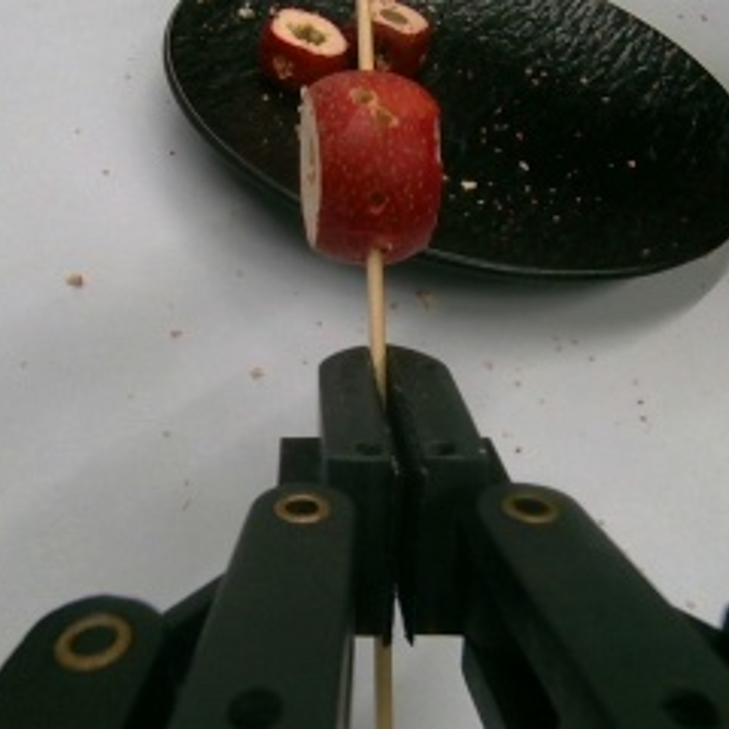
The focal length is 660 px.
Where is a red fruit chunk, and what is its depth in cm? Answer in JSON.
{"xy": [369, 113], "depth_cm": 9.3}
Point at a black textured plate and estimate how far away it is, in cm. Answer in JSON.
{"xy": [602, 159], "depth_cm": 23.2}
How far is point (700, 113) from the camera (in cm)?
24.4
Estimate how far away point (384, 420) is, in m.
0.086
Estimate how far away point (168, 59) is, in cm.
20.8
